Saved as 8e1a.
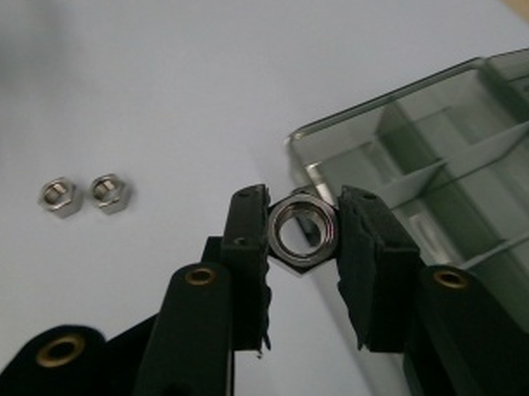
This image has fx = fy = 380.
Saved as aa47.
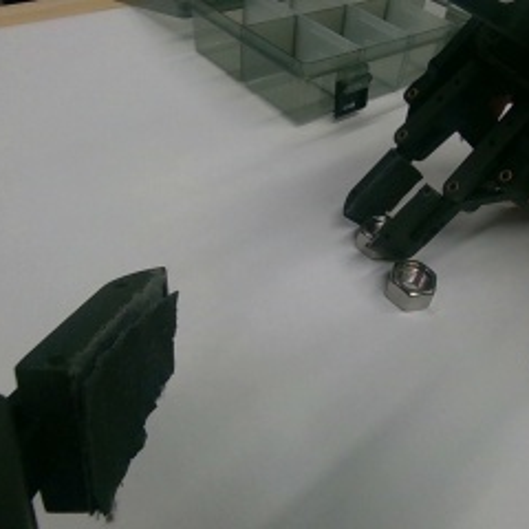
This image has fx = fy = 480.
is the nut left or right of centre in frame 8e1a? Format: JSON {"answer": "left"}
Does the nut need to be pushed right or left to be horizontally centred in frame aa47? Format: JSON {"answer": "left"}
